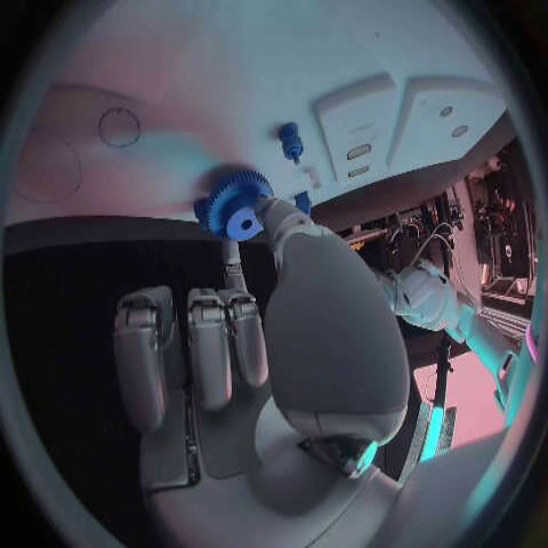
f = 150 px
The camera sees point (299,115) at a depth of 7.5 centimetres.
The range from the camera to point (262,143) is 9.3 centimetres.
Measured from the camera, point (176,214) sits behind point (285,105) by 7.7 centimetres.
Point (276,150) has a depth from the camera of 10.3 centimetres.
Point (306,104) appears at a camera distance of 6.8 centimetres.
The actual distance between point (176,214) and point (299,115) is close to 14.2 centimetres.
